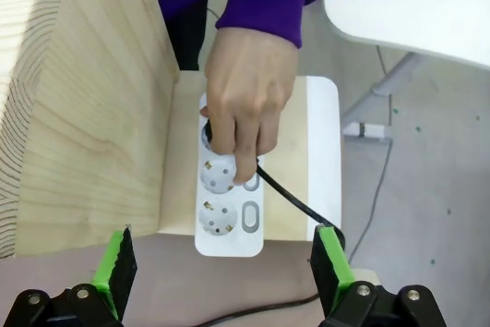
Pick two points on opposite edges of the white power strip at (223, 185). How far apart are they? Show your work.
Actual span ≈ 6.6 cm
Edge pixels: (198, 185), (262, 187)
Span in the image = √((262 - 198)² + (187 - 185)²) = 64 px
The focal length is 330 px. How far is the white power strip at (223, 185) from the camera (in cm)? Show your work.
Distance = focal length · actual span / span in the image = 330 · 6.6 / 64 = 34.0 cm
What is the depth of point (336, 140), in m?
0.382
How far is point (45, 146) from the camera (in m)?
0.128
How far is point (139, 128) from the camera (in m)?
0.273
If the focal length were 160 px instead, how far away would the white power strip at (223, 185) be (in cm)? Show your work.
Distance = focal length · actual span / span in the image = 160 · 6.6 / 64 = 16.5 cm
